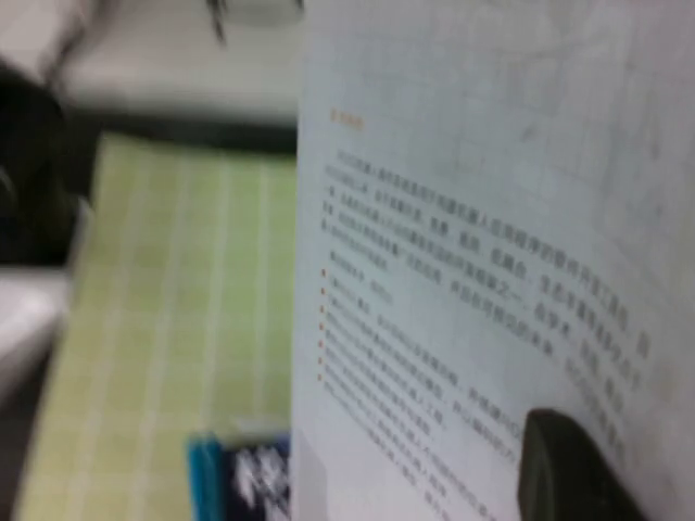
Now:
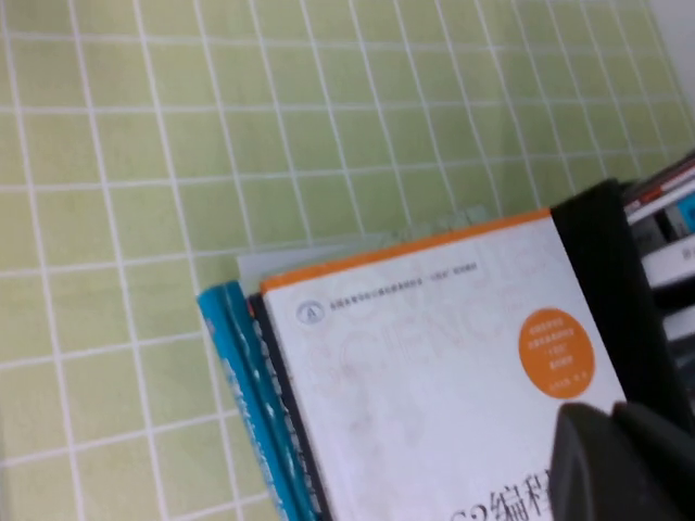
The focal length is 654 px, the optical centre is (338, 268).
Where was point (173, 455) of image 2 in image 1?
out of view
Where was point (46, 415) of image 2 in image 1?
out of view
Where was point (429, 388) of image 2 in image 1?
out of view
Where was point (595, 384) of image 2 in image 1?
out of view
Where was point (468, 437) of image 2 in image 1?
out of view
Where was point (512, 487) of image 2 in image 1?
out of view
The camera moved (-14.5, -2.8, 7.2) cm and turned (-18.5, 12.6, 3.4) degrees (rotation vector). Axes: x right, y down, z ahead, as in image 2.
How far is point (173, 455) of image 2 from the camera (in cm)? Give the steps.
In image 1: out of view, so can't triangulate
Depth by eye ≈ 37.3 cm
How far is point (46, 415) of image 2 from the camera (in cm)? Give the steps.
In image 1: out of view, so can't triangulate
Depth by eye ≈ 35.6 cm
